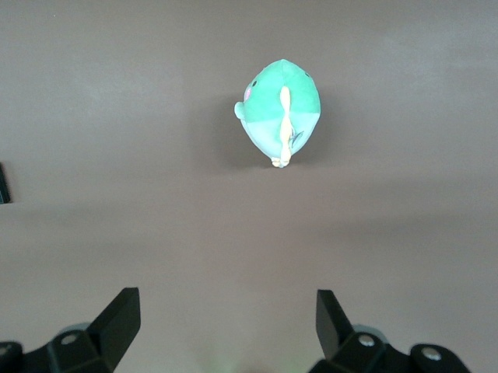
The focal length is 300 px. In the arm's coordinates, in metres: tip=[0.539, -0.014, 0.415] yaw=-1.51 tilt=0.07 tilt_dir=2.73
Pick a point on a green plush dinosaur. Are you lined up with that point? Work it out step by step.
Green plush dinosaur: pixel (278, 110)
Spot straight below the gripper: (250, 179)
Error right in the image ≈ 0.040 m
Error up in the image ≈ 0.115 m
Image right, in the arm's axes = (cos(yaw), sin(yaw)) = (cos(-1.51), sin(-1.51)) = (0.061, -0.998)
Image up, in the arm's axes = (-sin(yaw), cos(yaw)) = (0.998, 0.061)
Move = error right × image right + error up × image up = 0.040 × (0.061, -0.998) + 0.115 × (0.998, 0.061) = (0.117, -0.033) m
Goal = tip + move = (0.539, -0.014) + (0.117, -0.033) = (0.656, -0.047) m
Distance to move = √(0.117² + (-0.033)²) = 0.122 m
Lined up (within 0.02 m)? 0.122 ≥ 0.02, so no
